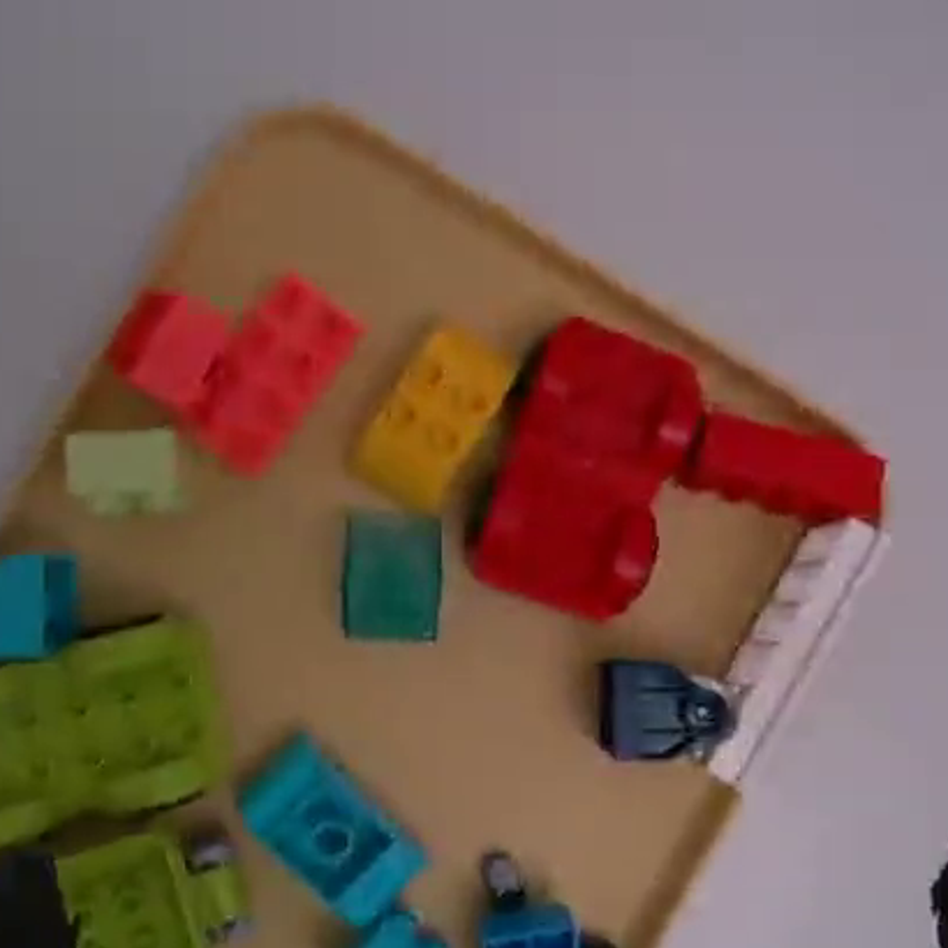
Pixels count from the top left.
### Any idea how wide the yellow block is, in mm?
32 mm

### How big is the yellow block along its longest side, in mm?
60 mm

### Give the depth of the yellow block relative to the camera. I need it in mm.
303 mm

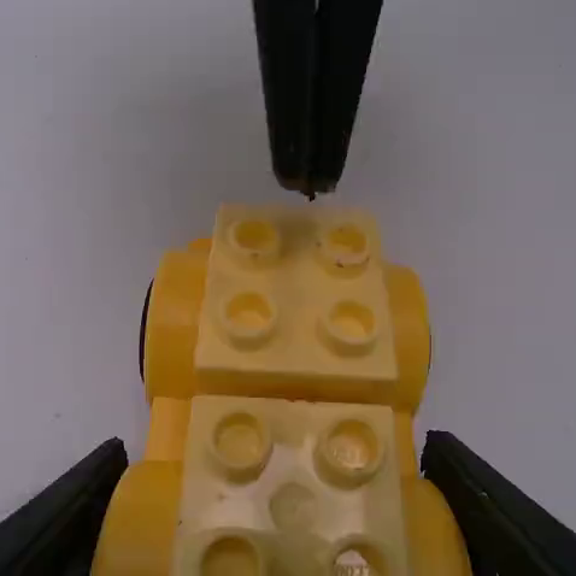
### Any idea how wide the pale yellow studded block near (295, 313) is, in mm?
31 mm

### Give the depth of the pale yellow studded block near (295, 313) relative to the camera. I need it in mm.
78 mm

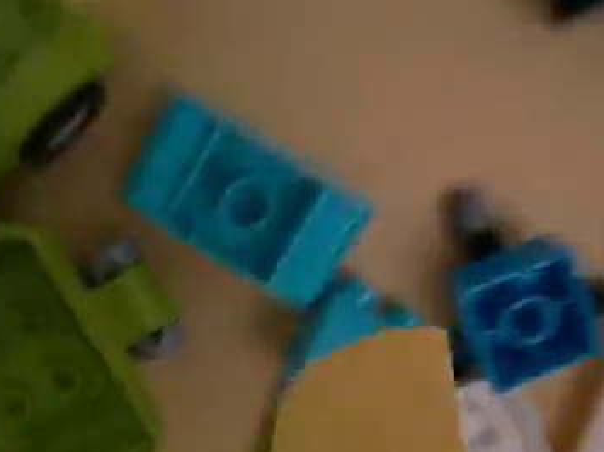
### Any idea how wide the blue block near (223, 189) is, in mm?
32 mm

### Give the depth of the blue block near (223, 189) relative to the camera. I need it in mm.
170 mm

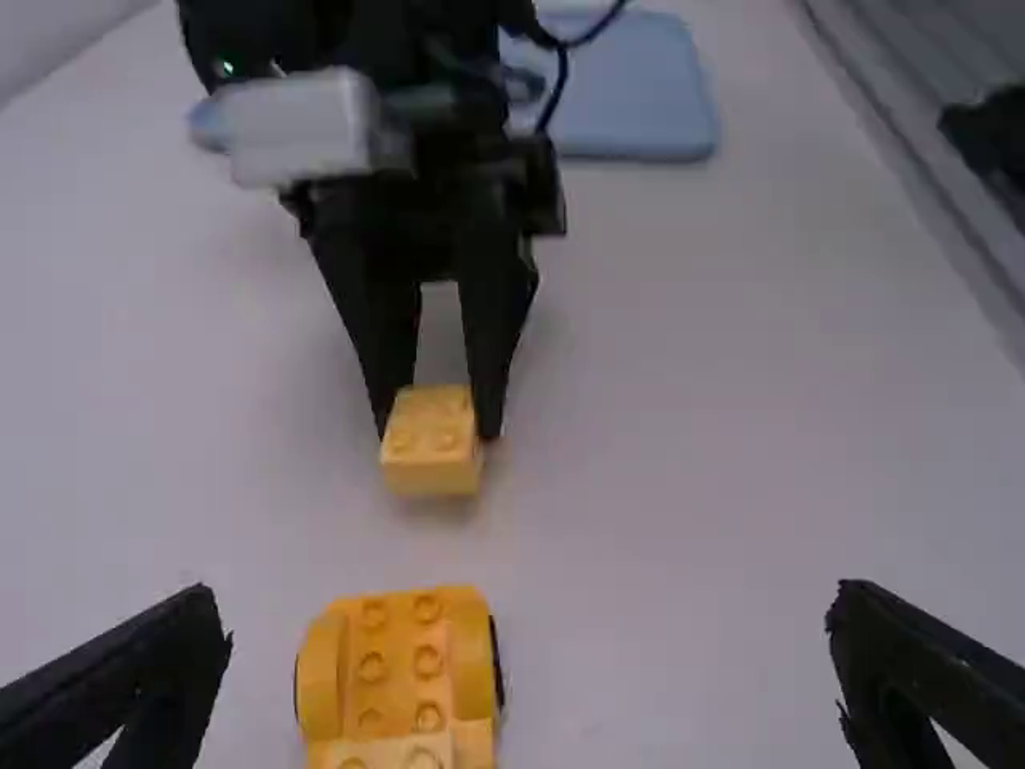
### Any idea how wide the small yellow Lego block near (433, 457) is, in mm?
33 mm

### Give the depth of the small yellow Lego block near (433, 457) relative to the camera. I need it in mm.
216 mm

